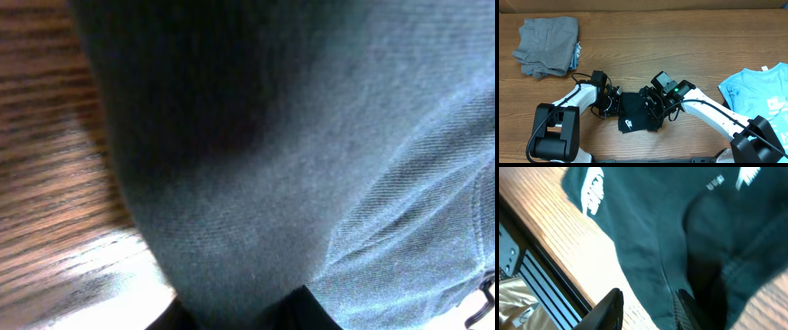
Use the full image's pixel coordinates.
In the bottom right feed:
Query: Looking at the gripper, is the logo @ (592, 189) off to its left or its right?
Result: left
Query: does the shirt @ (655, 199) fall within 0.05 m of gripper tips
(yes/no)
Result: no
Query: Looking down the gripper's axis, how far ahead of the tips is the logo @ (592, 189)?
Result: approximately 11.6 cm
